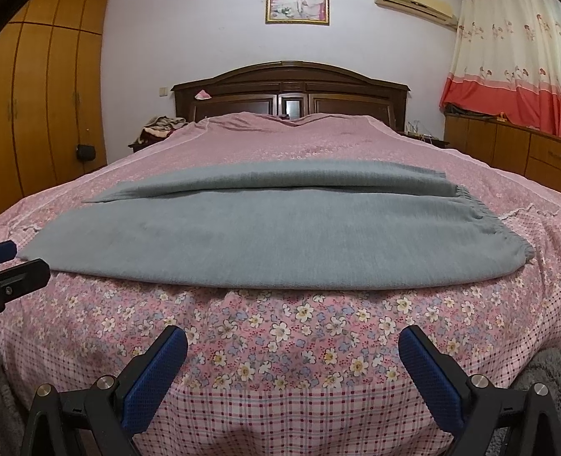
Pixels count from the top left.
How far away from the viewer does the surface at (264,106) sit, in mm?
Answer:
2045mm
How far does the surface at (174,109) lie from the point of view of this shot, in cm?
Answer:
210.8cm
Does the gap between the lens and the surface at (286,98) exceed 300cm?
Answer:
no
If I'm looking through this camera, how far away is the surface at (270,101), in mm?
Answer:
2036mm
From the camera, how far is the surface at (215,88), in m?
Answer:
2.021m
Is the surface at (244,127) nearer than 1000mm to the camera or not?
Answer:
no
